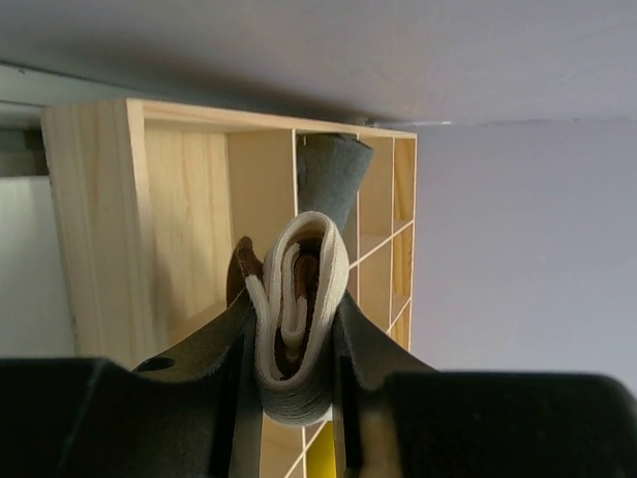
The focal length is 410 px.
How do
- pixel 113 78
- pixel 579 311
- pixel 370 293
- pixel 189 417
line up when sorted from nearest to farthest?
pixel 189 417
pixel 113 78
pixel 370 293
pixel 579 311

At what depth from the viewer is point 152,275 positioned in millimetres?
147

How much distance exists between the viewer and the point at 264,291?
123mm

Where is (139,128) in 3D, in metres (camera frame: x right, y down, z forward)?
(-0.061, -0.038, 0.137)

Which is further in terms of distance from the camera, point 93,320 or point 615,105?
point 615,105

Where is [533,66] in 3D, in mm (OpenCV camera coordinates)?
(103, -83, 193)

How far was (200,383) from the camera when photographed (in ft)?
0.180

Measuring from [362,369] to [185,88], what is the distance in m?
0.233

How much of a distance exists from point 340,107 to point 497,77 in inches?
6.26

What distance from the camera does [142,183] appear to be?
141 millimetres

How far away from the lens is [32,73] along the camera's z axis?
0.619ft

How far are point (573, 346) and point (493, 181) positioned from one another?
0.765 ft

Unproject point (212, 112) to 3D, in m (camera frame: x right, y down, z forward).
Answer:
(-0.044, -0.052, 0.166)

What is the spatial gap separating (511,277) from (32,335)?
1.721 feet

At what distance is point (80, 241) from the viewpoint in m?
0.158

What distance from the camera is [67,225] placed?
0.159 m

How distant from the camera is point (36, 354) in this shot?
15.8 centimetres

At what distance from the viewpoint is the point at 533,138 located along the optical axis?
19.46 inches

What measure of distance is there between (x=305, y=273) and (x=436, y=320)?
50.0 centimetres

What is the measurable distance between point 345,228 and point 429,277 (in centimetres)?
28.7

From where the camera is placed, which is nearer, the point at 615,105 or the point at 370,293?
the point at 615,105

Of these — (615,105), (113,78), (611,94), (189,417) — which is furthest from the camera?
(615,105)

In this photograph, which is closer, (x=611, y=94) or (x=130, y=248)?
(x=130, y=248)
